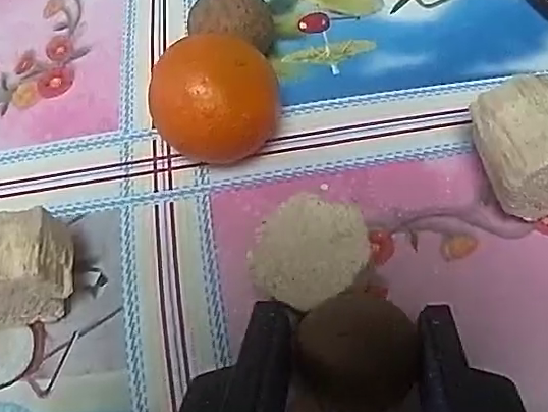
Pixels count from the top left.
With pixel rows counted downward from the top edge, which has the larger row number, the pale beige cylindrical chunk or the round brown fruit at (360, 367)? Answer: the round brown fruit
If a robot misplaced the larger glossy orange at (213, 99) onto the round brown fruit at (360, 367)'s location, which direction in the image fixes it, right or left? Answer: left
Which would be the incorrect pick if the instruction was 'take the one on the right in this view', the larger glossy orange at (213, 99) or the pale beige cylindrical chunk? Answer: the larger glossy orange
